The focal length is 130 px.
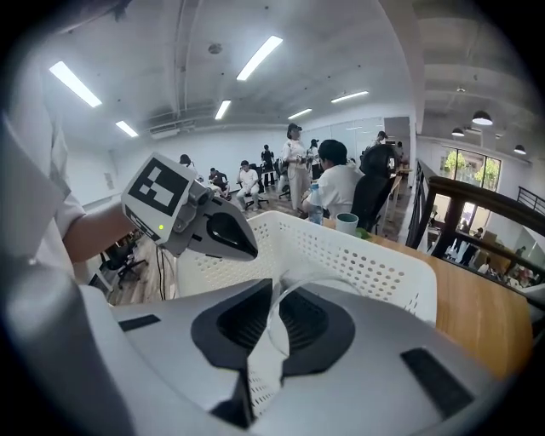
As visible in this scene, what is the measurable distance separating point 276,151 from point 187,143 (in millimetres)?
3385

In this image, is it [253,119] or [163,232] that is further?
[253,119]

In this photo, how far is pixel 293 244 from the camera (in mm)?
329

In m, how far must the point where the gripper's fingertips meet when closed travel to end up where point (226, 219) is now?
0.123

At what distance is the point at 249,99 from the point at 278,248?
510.7cm

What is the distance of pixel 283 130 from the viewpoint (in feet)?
15.830

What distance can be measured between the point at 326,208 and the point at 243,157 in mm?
4633

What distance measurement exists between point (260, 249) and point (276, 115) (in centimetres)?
579.1

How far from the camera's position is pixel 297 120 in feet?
15.989

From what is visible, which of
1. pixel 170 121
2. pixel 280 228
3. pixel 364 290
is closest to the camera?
pixel 364 290

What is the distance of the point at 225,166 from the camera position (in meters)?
4.435

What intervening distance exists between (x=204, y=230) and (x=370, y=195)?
0.791m

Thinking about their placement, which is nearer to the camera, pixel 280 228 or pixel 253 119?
pixel 280 228

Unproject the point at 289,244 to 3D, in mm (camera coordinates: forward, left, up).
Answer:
(344, -35, -80)

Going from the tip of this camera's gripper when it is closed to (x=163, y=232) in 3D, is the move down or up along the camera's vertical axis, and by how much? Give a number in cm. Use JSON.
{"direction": "up", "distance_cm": 3.6}

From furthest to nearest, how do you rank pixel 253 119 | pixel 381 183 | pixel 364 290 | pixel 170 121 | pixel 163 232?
pixel 253 119, pixel 170 121, pixel 381 183, pixel 364 290, pixel 163 232

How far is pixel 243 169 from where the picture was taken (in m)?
3.419

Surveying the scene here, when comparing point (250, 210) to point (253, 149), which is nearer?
point (250, 210)

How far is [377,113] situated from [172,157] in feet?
22.756

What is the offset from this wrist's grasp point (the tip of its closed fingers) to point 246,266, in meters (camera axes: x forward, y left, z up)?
(0.222, 0.073, -0.084)

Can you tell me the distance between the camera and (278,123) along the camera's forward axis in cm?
461.1

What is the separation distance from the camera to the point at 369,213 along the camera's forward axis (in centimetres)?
69.6

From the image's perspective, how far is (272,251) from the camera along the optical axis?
37.7 centimetres

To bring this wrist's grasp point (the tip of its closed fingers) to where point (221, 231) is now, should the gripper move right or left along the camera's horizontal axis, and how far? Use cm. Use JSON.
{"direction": "left", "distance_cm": 8.5}

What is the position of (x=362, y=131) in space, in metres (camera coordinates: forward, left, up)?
(3.420, -2.915, 2.847)

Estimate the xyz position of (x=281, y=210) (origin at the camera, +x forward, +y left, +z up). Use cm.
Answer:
(296.4, -12.0, 10.9)

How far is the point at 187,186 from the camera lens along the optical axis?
5.08 inches
